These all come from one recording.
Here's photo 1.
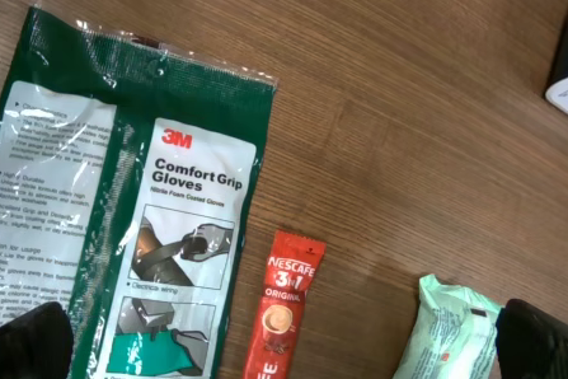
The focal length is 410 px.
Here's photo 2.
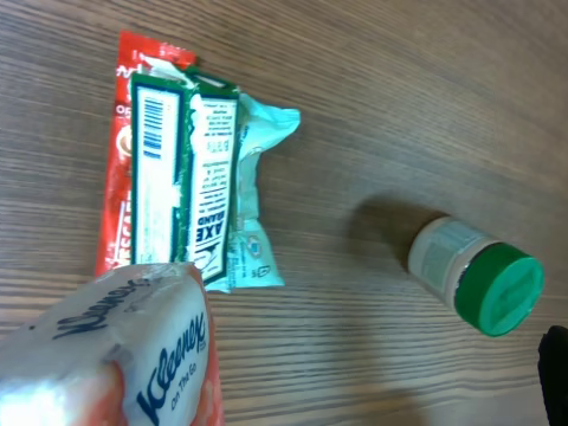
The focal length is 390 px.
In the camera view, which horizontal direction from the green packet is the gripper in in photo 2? right
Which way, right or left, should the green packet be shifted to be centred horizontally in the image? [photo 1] right
